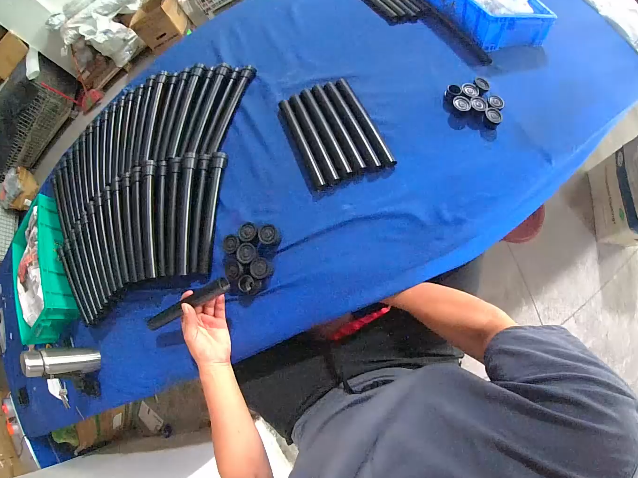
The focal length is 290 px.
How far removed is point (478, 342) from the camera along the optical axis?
33.3 cm

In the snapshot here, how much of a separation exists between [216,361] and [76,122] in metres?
3.011

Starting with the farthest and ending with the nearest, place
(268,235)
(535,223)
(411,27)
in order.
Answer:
(535,223), (411,27), (268,235)

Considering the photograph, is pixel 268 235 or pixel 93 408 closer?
pixel 268 235

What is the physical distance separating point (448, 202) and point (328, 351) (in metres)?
0.352

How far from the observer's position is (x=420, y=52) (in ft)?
1.681

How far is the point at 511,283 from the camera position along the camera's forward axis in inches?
38.48

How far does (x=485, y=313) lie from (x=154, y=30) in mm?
2466

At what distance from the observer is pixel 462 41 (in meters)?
0.488

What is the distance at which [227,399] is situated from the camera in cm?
40.2

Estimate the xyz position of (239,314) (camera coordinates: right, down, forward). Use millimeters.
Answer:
(-141, 131, 481)

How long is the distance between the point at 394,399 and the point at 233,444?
260mm

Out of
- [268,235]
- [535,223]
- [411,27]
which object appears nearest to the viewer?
[268,235]

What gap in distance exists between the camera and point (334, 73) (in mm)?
538

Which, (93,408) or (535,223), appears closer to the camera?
(93,408)

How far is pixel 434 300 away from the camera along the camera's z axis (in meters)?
0.399

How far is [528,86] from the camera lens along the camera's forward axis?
1.430ft

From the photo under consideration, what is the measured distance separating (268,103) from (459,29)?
488 mm

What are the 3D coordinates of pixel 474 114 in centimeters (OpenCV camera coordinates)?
(29.6, -24.2, 45.4)

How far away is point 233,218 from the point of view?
1.717 feet

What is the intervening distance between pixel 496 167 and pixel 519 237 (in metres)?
0.540

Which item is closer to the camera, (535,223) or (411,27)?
(411,27)

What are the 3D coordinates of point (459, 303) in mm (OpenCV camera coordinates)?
(201, 90, 369)
